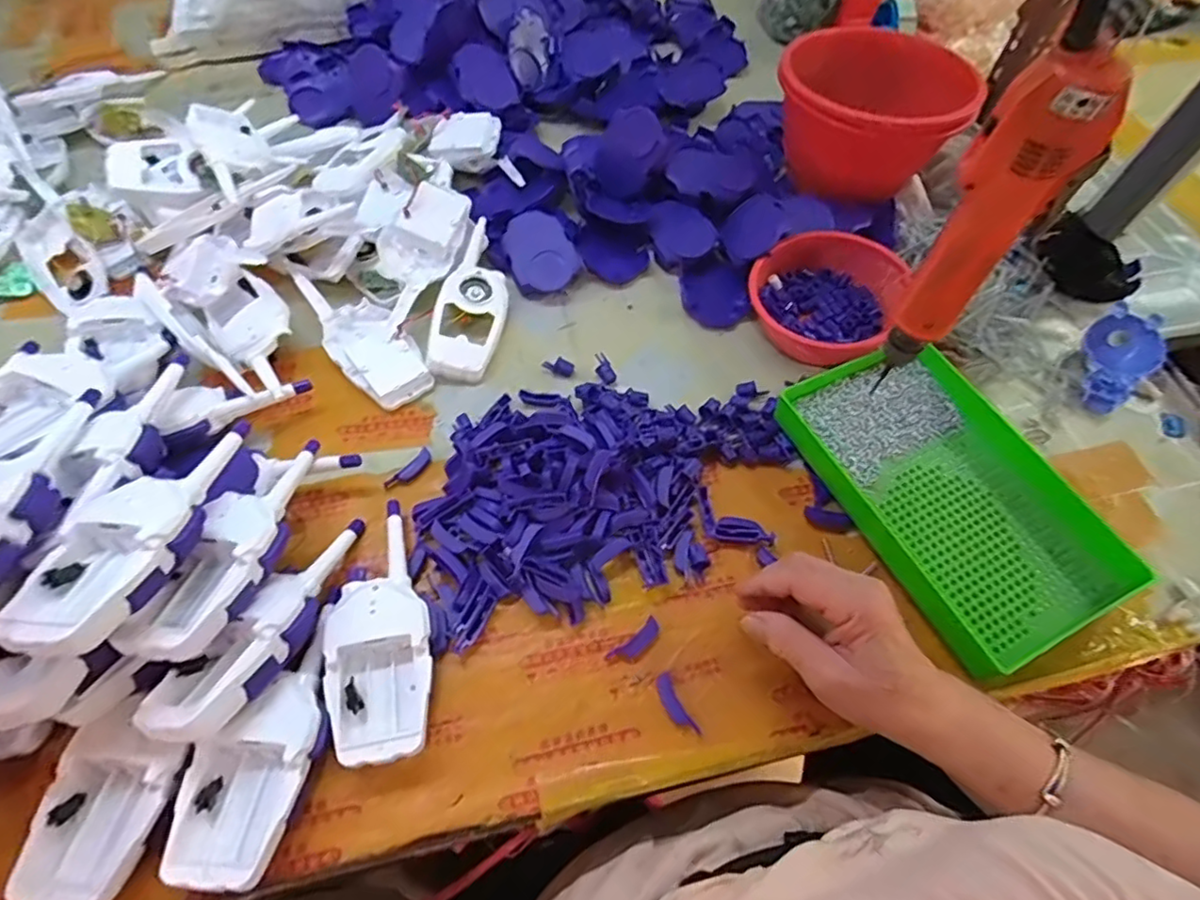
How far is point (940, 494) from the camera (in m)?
0.464
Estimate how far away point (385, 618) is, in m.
0.401
